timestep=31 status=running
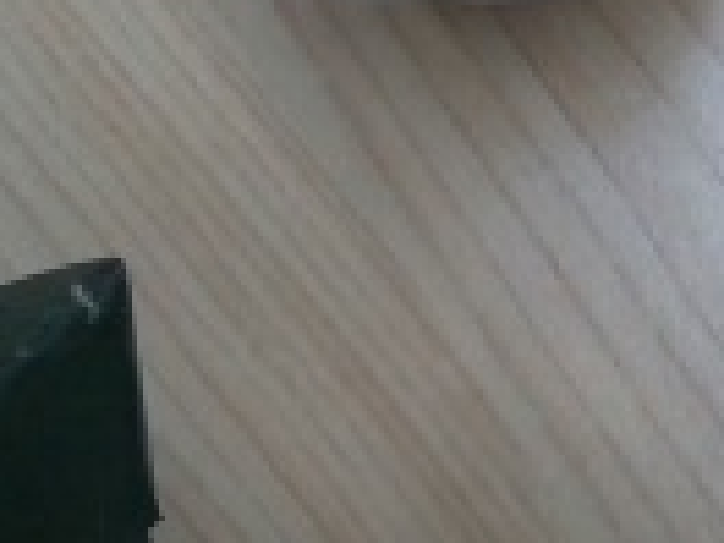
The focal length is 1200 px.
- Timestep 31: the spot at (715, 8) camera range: 133 millimeters
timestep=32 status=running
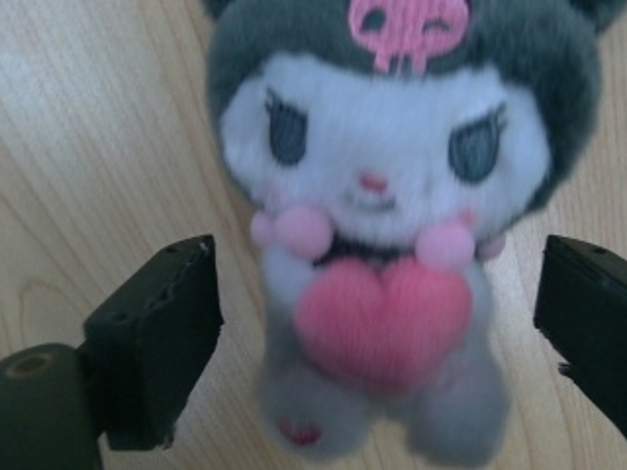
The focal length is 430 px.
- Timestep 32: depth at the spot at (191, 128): 115 millimeters
